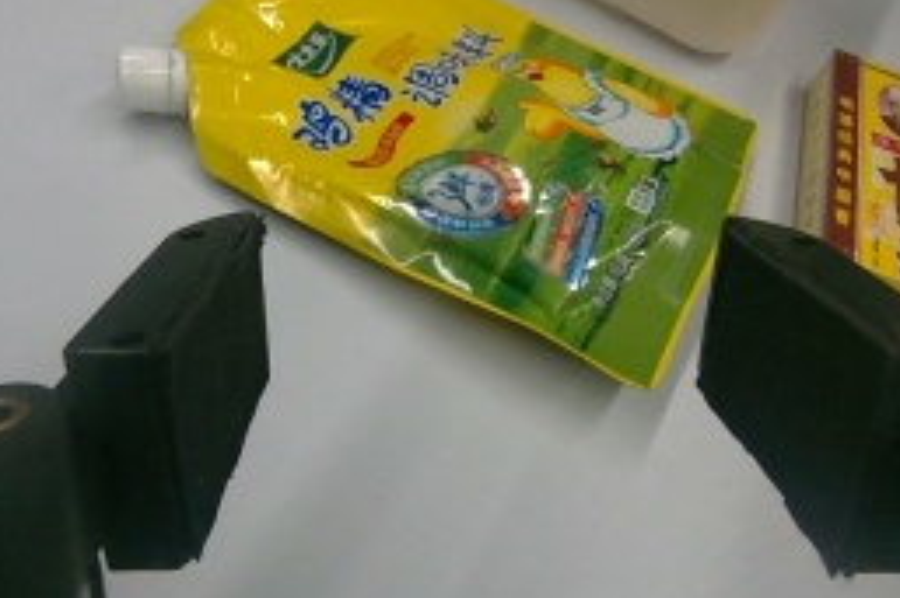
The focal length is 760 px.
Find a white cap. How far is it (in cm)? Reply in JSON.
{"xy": [152, 68], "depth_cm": 23.8}
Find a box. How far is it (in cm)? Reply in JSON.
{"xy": [887, 187], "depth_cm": 27.4}
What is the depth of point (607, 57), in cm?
30.8
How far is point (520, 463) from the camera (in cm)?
21.3
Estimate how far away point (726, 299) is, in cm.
10.1
